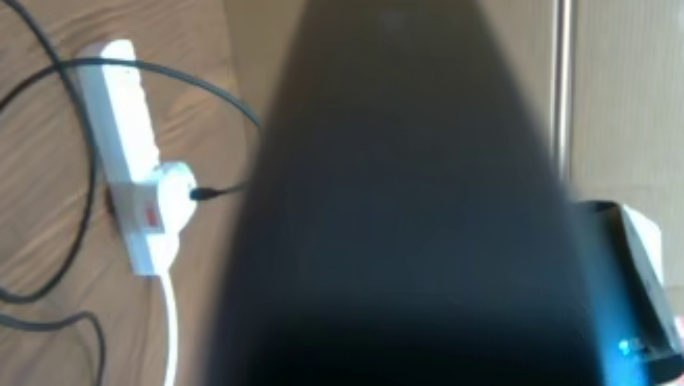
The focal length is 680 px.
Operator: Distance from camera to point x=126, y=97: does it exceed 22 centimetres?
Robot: yes
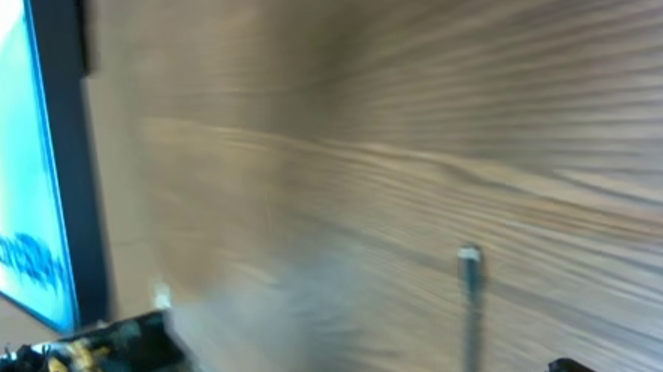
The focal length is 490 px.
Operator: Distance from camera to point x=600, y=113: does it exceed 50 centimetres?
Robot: no
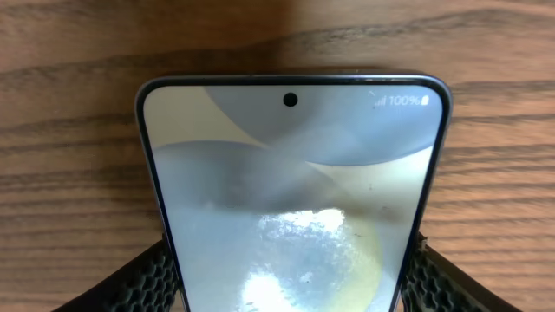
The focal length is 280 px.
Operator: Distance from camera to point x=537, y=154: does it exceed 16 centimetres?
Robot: no
